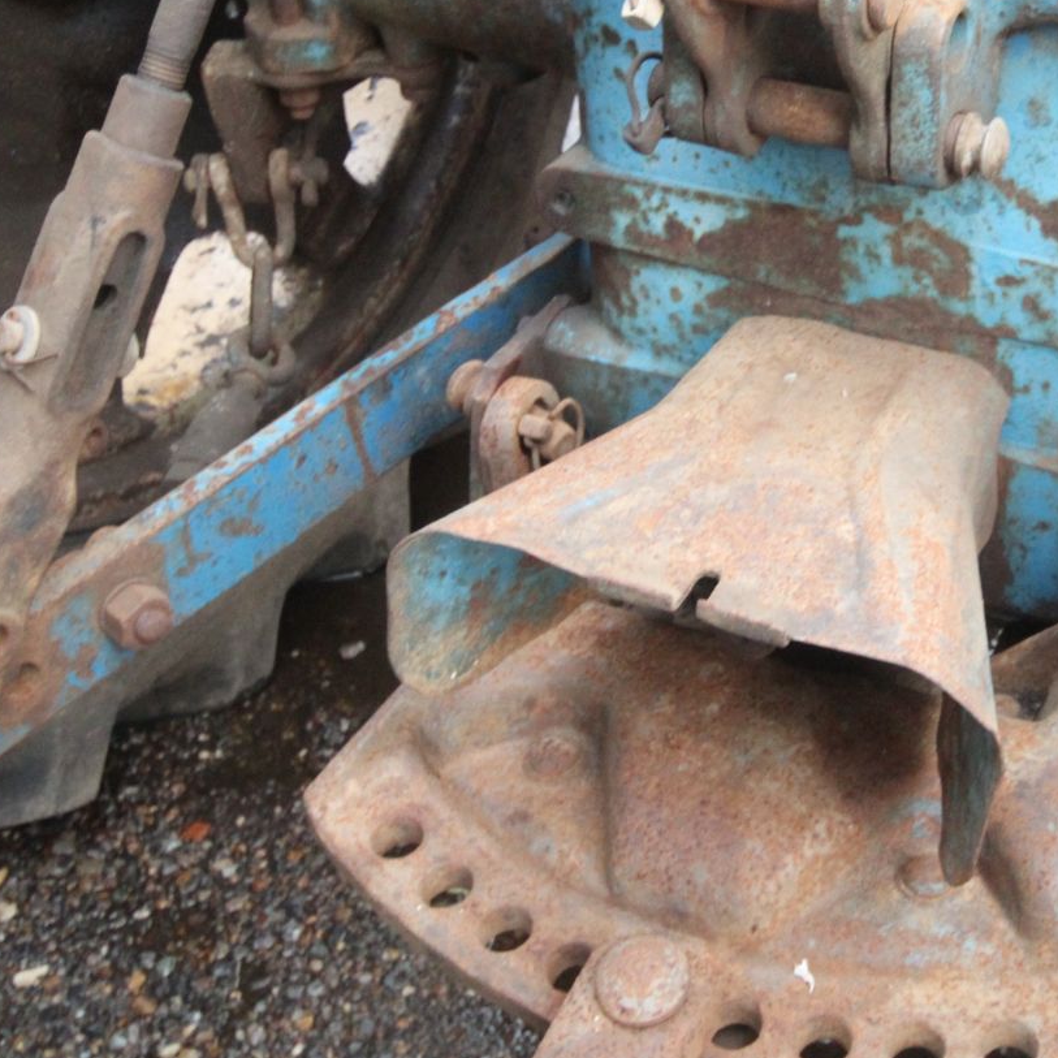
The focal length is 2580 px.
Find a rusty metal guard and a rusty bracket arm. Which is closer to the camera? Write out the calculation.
Rusty metal guard: pixel (797, 518), depth ≈ 98.1 cm
Rusty bracket arm: pixel (132, 164), depth ≈ 110.6 cm
Compare the depths: 98.1 < 110.6
Closer: rusty metal guard
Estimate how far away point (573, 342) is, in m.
1.24
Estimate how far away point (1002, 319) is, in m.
1.13
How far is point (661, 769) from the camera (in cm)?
102.9
